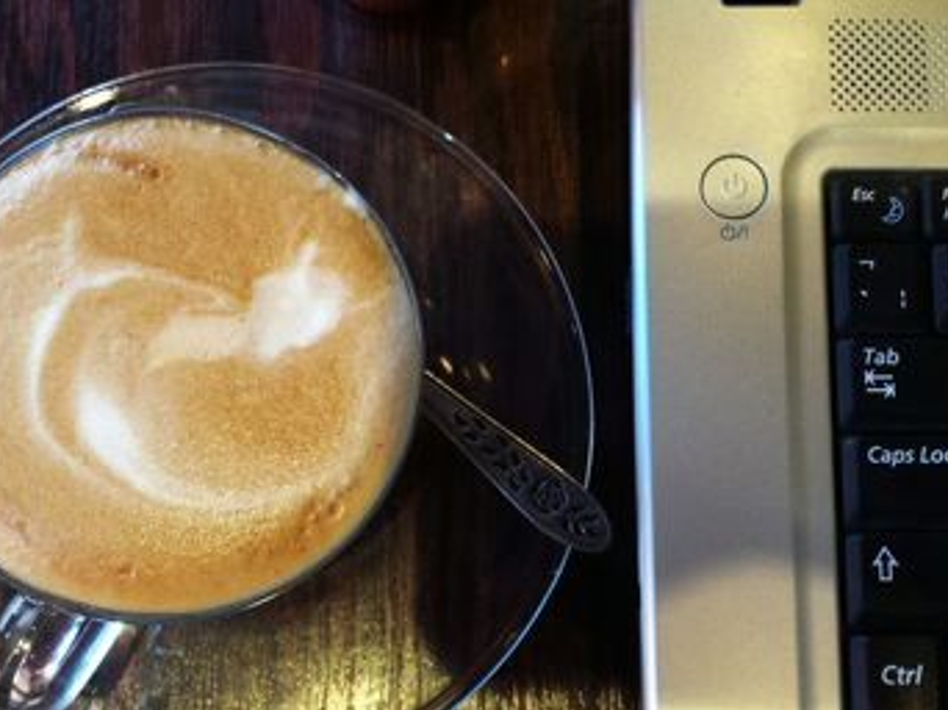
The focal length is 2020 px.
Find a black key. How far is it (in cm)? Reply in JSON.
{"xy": [924, 481], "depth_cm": 37.1}
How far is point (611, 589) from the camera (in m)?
0.406
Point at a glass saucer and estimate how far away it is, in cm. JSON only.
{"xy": [395, 569], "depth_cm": 40.9}
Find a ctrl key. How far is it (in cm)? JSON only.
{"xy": [893, 683], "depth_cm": 36.7}
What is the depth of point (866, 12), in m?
0.390
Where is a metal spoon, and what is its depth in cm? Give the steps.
Location: (519, 470)
Endpoints: (422, 386), (605, 547)
Size in the image = √((605 - 422)² + (547 - 386)²) = 244 px
Physical size ≈ 4.9 cm
Depth = focal length × physical size / size in the image = 2020 × 4.9 / 244 = 40.6 cm
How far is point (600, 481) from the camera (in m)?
0.411
